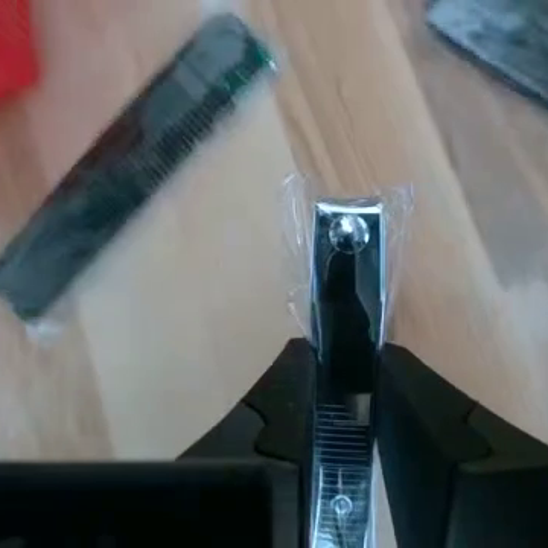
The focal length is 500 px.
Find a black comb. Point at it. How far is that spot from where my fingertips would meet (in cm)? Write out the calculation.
Where the fingertips would meet: at (345, 360), depth ≈ 10.9 cm
Black comb: at (163, 124), depth ≈ 16.9 cm
Ahead = object depth - fingertip depth = 16.9 - 10.9 = 6.0 cm
Right of the fingertips ≈ -5.6 cm
Down from the fingertips ≈ -7.1 cm
Distance = √(ahead² + right² + down²) = √(6.0² + (-5.6)² + (-7.1)²) = 10.9 cm
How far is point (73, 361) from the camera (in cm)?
16.9
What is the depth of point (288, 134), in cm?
15.9
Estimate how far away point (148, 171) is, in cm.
16.9
